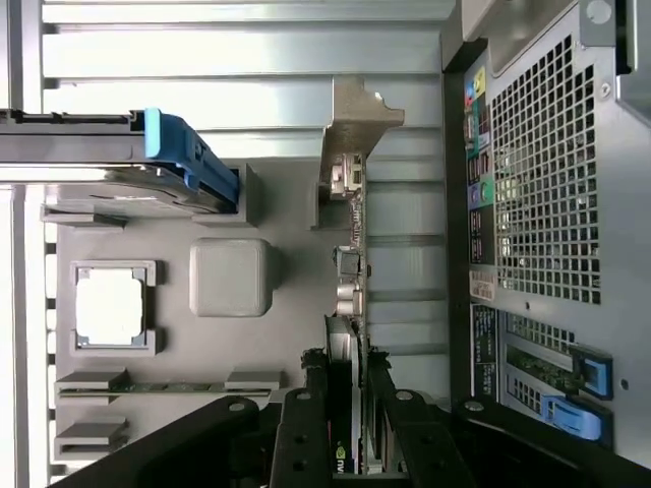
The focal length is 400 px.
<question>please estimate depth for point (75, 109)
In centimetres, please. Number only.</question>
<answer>29.0</answer>
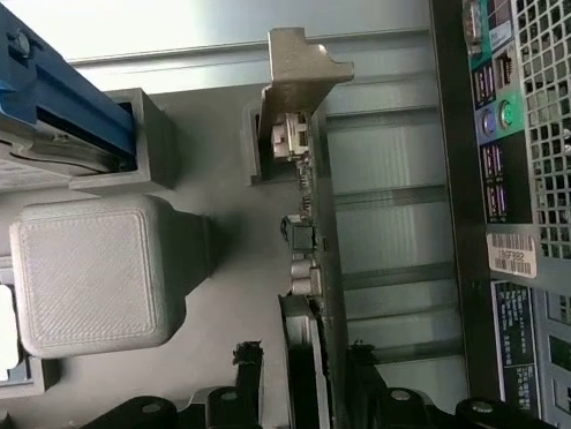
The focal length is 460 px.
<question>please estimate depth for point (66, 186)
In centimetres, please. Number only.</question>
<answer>21.3</answer>
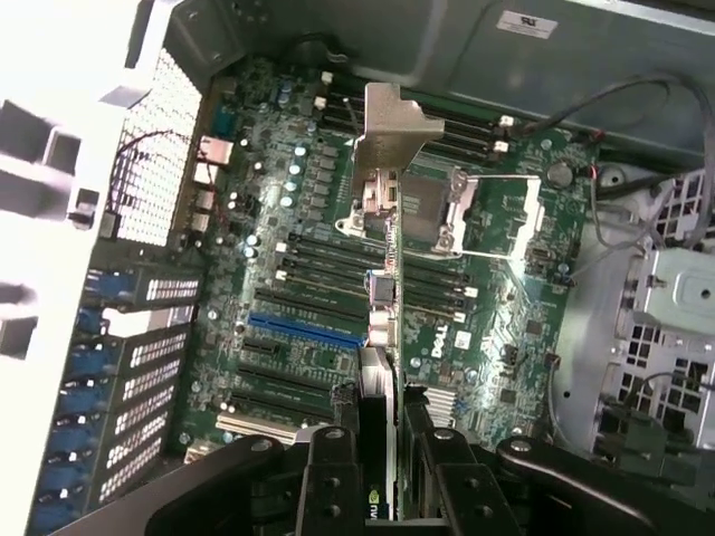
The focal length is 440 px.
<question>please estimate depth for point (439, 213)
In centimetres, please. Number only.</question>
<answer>34.7</answer>
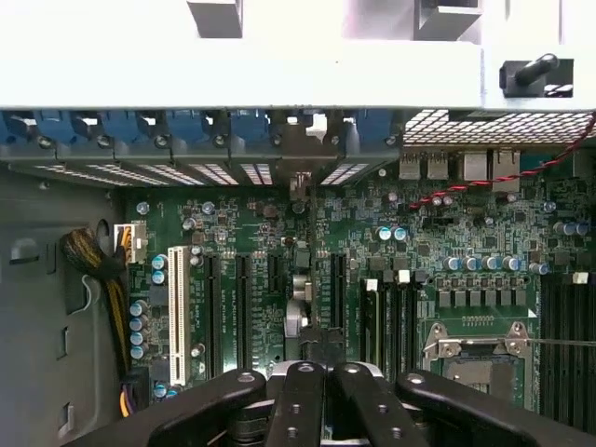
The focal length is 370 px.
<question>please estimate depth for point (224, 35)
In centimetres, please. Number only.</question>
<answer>24.7</answer>
